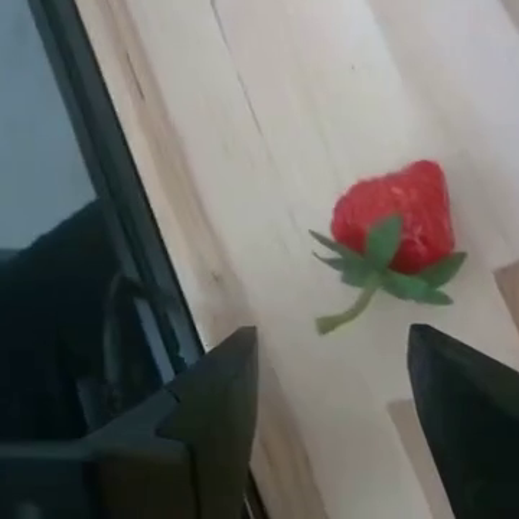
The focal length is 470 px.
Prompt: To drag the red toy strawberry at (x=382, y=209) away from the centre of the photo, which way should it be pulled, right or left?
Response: right

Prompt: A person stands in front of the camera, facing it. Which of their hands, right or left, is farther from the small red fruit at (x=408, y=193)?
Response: right

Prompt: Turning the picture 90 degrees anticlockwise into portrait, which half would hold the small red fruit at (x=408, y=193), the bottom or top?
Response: top

